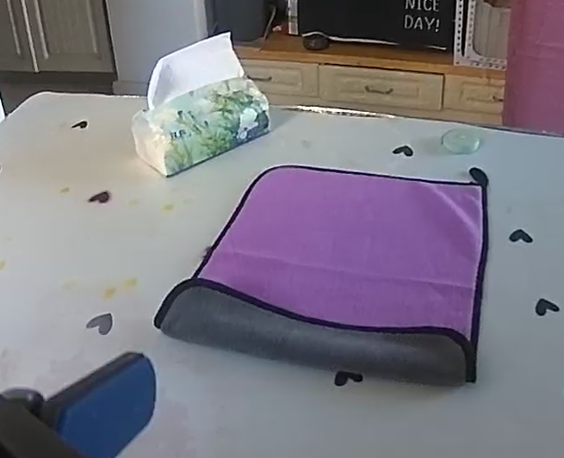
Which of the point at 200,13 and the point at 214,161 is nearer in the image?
the point at 214,161

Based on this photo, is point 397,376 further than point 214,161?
No

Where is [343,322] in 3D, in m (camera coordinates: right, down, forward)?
(0.057, 0.089, 0.603)

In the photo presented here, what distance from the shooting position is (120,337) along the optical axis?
0.617 meters

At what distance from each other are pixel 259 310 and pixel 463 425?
0.728 feet

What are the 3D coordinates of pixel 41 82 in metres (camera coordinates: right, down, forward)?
(-1.203, -0.703, 2.955)

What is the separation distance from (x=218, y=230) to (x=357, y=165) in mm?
212

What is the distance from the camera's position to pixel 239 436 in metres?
0.515

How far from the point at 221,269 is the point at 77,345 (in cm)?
17.5

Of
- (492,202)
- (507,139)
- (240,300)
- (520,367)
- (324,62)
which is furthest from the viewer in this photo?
(324,62)

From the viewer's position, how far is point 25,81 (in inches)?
117.87

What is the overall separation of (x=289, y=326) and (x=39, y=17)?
2.634 meters

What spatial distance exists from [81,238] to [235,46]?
76.95 inches

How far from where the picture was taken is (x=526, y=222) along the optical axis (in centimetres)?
71.0

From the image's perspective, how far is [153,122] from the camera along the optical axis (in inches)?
31.94

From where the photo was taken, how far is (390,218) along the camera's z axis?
0.731 m

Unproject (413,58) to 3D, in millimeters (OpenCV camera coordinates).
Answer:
(492, -648, 2331)

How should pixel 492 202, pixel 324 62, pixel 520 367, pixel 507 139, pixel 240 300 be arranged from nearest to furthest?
1. pixel 520 367
2. pixel 240 300
3. pixel 492 202
4. pixel 507 139
5. pixel 324 62

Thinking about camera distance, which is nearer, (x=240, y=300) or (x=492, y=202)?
(x=240, y=300)

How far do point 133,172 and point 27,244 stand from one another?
0.185 m

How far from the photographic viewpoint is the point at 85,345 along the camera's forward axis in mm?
608

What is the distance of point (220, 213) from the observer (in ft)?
2.530

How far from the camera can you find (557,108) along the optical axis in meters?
1.927
